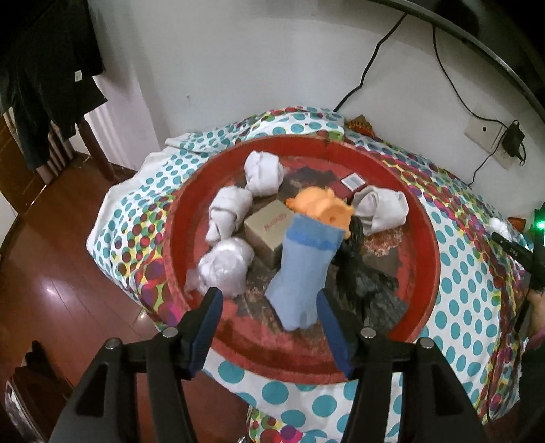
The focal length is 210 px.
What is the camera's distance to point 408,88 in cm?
26.9

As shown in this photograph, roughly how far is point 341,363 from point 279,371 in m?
0.085

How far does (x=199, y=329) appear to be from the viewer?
0.258 ft

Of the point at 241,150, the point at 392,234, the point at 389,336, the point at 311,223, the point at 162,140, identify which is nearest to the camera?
the point at 311,223

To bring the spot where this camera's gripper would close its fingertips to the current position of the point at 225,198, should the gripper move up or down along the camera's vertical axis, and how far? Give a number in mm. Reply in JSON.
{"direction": "up", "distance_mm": 73}

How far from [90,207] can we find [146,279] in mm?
1403

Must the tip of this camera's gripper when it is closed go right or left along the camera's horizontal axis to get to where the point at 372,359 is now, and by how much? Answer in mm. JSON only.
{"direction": "right", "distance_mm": 37}

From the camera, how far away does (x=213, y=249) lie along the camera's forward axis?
7.71 inches

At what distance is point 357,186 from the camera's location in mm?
254

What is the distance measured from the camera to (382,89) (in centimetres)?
30.3

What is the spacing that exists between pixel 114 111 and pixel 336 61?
1026 millimetres

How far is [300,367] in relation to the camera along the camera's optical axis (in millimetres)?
159

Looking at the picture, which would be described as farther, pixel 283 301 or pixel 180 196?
pixel 180 196

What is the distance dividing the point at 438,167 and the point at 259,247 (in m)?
0.459

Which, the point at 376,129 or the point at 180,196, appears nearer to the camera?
the point at 180,196

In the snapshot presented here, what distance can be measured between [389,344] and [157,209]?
43.1 cm

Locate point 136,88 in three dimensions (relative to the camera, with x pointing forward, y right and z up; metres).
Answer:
(0.538, -0.513, 0.569)

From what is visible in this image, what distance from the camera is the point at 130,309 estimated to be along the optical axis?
2.417 feet

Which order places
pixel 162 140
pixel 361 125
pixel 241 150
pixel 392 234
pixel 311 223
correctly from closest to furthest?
pixel 311 223, pixel 392 234, pixel 241 150, pixel 361 125, pixel 162 140

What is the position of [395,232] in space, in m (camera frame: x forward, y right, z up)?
(0.251, 0.175, 0.004)

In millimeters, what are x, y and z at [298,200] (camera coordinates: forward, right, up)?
(223, 32, 37)

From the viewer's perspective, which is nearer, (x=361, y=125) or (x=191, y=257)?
(x=191, y=257)

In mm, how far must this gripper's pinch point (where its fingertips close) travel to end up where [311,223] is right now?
60

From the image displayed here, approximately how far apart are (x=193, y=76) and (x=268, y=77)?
0.791 ft

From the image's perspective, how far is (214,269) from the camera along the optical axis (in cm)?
17.7

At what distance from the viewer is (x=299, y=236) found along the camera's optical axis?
155 mm

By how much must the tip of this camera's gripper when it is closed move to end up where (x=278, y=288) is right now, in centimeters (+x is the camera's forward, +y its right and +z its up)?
(4.6, 0.8, -1.1)
